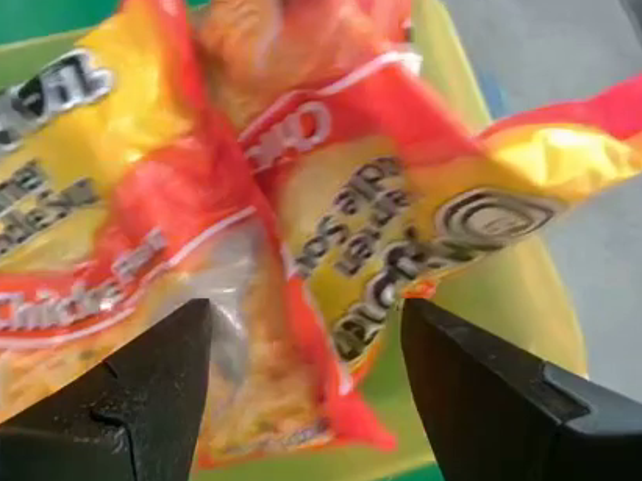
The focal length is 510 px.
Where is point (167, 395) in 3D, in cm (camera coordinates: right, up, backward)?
(-2.2, -2.2, -7.1)

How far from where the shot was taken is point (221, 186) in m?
0.121

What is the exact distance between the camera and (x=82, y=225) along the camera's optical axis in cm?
11.2

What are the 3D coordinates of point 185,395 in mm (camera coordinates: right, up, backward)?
(-22, -25, -80)

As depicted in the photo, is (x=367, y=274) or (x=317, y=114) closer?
(x=317, y=114)

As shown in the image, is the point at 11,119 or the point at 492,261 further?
the point at 492,261

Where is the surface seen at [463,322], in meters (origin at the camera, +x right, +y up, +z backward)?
(0.026, -0.015, -0.098)

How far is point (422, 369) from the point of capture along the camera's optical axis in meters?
0.100

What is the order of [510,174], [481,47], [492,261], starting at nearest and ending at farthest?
1. [510,174]
2. [492,261]
3. [481,47]

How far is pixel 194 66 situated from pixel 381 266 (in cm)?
6.6

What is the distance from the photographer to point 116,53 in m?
0.105

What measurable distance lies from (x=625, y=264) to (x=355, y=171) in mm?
1308

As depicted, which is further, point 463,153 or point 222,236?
point 222,236

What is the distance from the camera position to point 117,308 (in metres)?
0.114

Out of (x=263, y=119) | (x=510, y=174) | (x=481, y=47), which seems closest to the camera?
(x=510, y=174)

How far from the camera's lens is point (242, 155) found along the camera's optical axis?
0.124 meters

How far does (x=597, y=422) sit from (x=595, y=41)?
1.579 m

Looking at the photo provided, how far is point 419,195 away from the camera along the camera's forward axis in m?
0.108

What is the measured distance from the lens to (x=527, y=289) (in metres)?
0.139

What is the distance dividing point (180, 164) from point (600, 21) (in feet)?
5.251

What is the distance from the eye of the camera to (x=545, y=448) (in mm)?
65

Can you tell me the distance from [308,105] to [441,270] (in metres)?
0.052
